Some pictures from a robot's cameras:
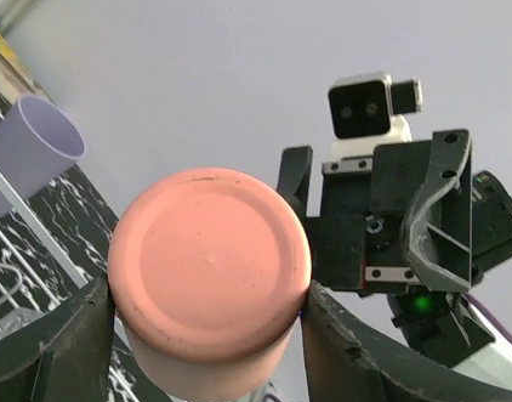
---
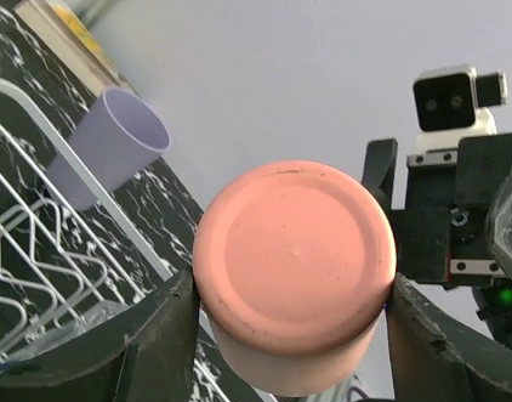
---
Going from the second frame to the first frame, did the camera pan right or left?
right
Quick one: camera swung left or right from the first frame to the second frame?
left
